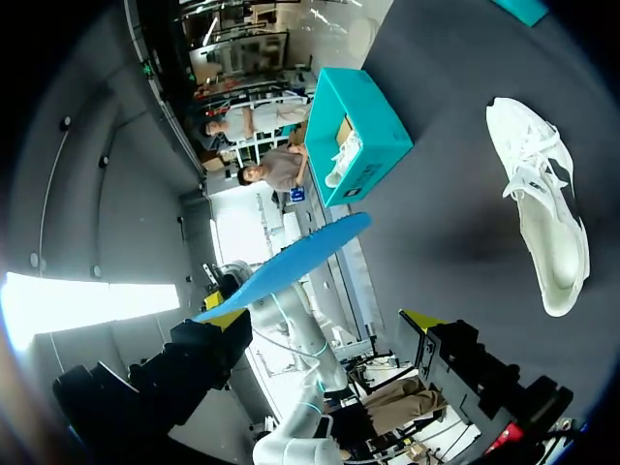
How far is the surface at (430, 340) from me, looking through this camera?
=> 7.2cm
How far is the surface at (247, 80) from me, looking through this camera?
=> 232.7cm
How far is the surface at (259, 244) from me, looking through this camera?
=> 447.4cm
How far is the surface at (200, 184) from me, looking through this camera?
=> 434.5cm
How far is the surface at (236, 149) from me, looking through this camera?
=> 362.9cm
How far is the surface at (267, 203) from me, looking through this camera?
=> 456.8cm
